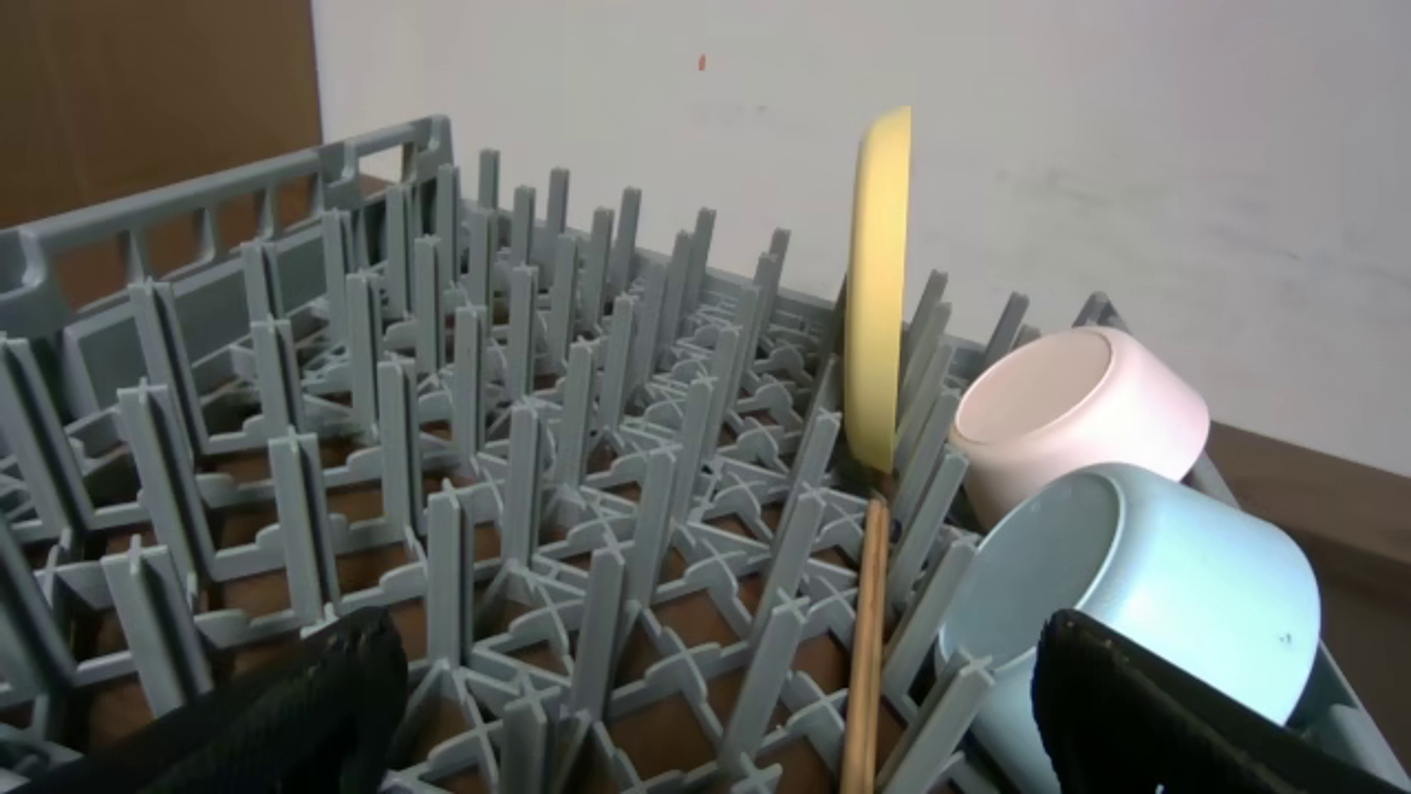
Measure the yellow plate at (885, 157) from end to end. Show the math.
Actual size: about 15.1 cm
Edge pixels: (867, 463), (883, 117)
Size in pixels = sqrt((883 - 867)^2 + (463 - 117)^2) = 346 px
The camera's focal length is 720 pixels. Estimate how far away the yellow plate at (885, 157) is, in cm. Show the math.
Distance = focal length * actual size / size in pixels = 720 * 15.1 / 346 = 31.4 cm
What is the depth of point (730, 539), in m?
0.331
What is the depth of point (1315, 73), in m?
0.459
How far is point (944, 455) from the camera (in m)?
0.294
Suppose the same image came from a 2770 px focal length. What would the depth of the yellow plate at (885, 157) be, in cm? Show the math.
Distance = focal length * actual size / size in pixels = 2770 * 15.1 / 346 = 120.9 cm
